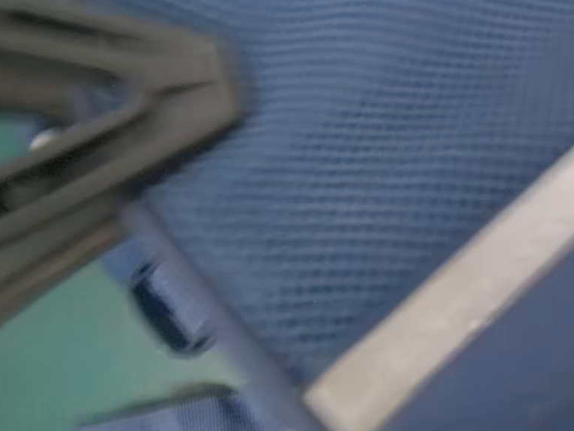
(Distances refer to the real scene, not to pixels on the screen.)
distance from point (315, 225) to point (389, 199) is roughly 0.5 inches
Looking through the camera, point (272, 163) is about 3.3 inches away.
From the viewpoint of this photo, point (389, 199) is 3.0 inches away.
